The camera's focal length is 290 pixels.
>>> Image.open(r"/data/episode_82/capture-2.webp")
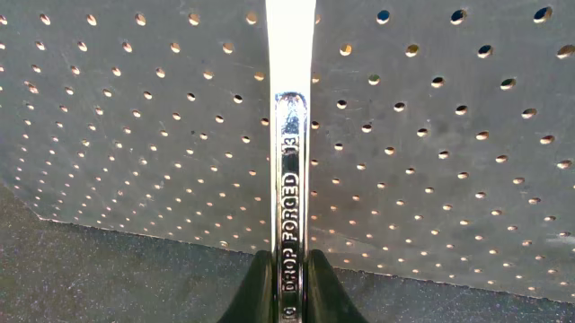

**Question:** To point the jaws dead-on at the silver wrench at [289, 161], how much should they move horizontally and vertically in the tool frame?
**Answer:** Right 0.1 in, then up 1.5 in.

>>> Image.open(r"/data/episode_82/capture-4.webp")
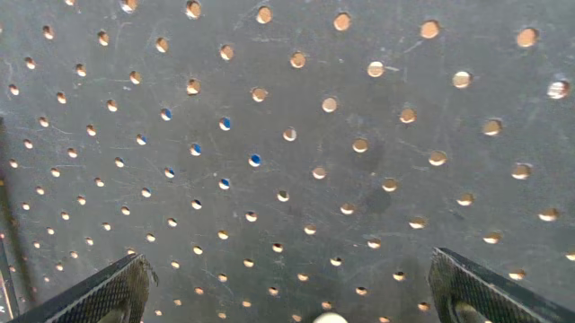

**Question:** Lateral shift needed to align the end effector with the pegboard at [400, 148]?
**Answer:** Right 1.7 in.

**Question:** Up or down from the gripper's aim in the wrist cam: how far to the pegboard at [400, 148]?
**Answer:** Up 1.2 in.

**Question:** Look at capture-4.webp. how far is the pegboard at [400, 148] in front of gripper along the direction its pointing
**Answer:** About 1.4 in.

